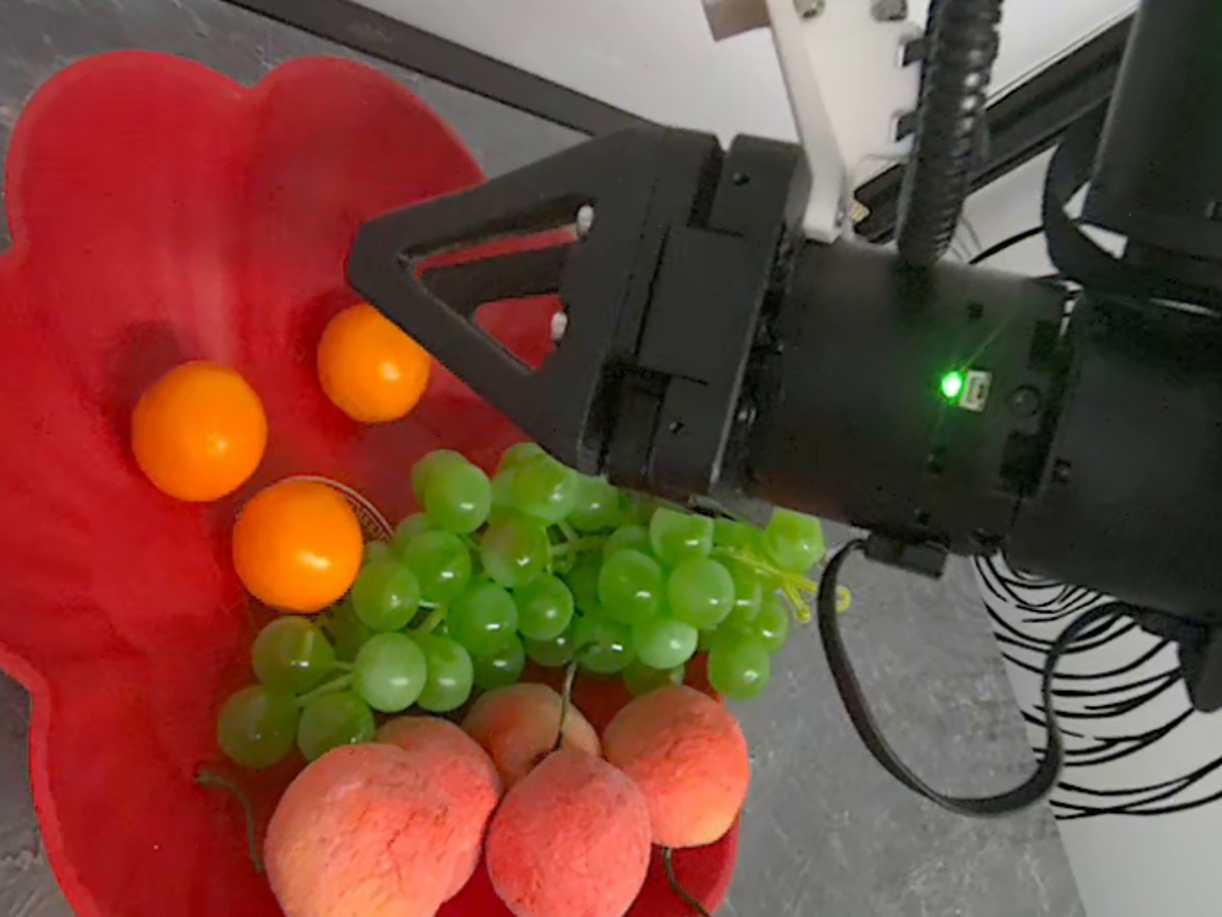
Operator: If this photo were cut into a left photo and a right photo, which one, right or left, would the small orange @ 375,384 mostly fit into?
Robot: left
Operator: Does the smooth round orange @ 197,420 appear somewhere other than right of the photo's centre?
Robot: yes
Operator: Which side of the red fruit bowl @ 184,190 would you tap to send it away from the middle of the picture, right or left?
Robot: right
